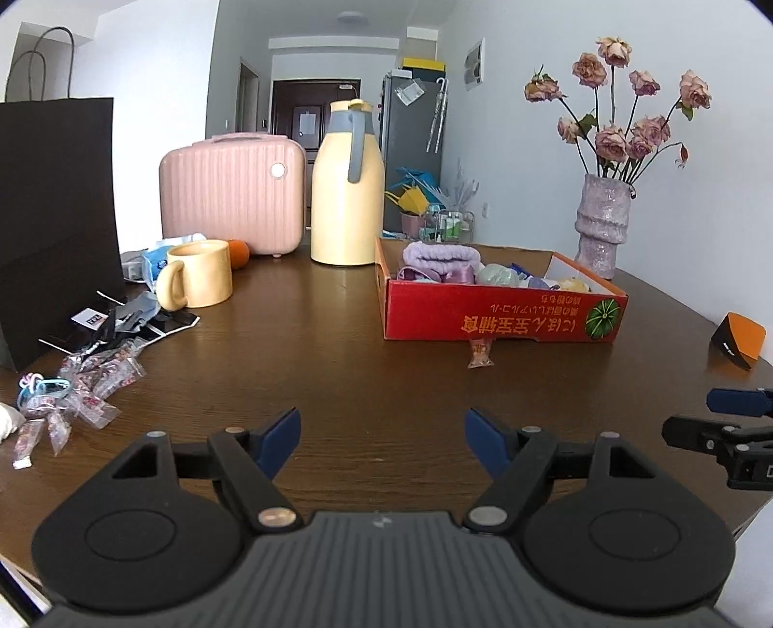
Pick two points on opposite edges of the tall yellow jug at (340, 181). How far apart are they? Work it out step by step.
Actual span ≈ 13.2 cm
Endpoints: (312, 181), (384, 183)
Span in the image = √((384 − 312)² + (183 − 181)²) = 72 px
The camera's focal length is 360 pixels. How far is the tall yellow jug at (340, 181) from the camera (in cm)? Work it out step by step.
Depth = focal length × actual span / span in the image = 360 × 13.2 / 72 = 66.0 cm
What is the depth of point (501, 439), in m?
0.10
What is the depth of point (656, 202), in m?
0.73
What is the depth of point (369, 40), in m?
3.56
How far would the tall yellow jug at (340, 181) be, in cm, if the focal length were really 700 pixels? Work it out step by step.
Depth = focal length × actual span / span in the image = 700 × 13.2 / 72 = 128.3 cm
